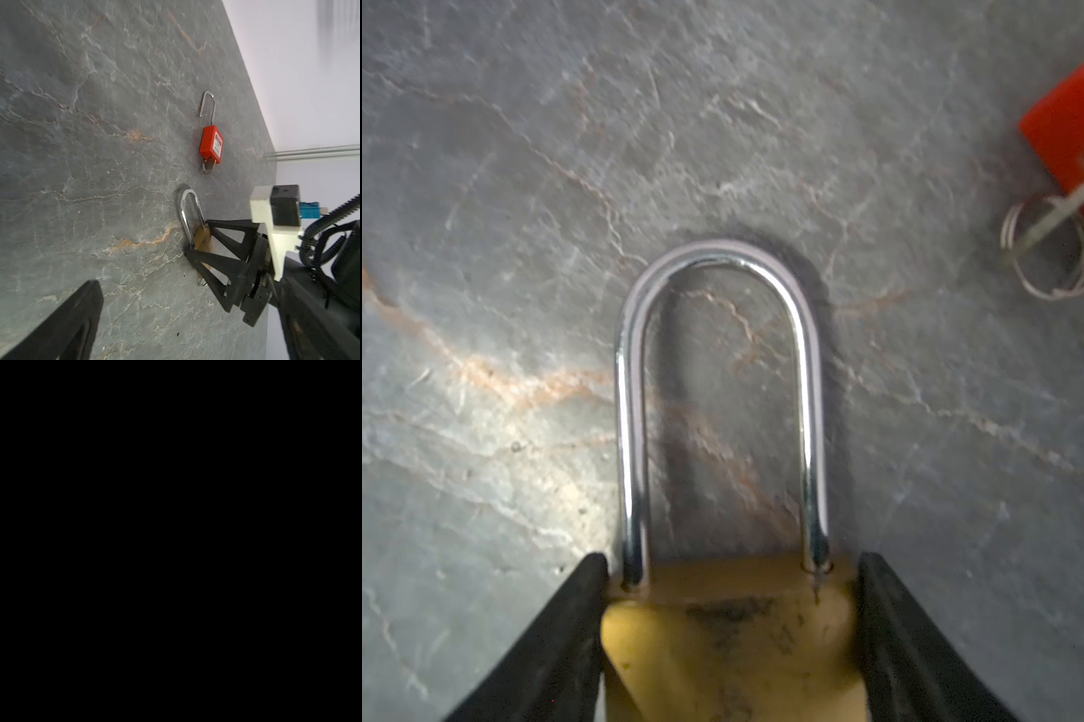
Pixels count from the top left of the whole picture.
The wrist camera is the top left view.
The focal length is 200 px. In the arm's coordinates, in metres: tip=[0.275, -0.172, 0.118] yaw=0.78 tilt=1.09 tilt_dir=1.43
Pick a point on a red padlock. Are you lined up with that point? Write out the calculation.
Red padlock: at (211, 143)
Where the gripper would land if lowered vertically: (67, 260)
Offset right in the picture ≈ 0.190 m
Offset up in the picture ≈ 0.120 m
Picture right, in the arm's axes = (cos(yaw), sin(yaw)) = (cos(0.78), sin(0.78)) = (0.711, 0.703)
Picture up, in the arm's axes = (-sin(yaw), cos(yaw)) = (-0.703, 0.711)
Move = offset right × picture right + offset up × picture up = 0.190 × (0.711, 0.703) + 0.120 × (-0.703, 0.711) = (0.051, 0.219) m
New position = tip + move = (0.275, -0.172) + (0.051, 0.219) = (0.326, 0.047) m
Length of the move = √(0.051² + 0.219²) = 0.225 m
Lined up (within 0.02 m)? 0.225 ≥ 0.02, so no
